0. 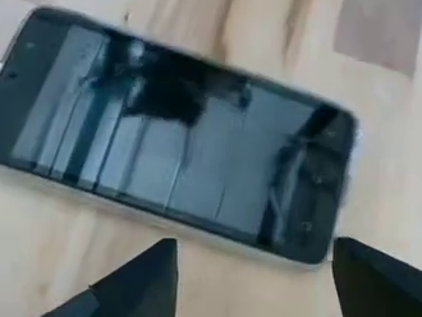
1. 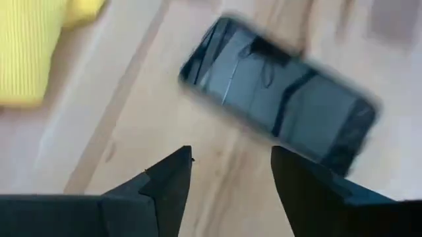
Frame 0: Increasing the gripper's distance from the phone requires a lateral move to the right.
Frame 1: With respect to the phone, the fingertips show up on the left side of the frame.
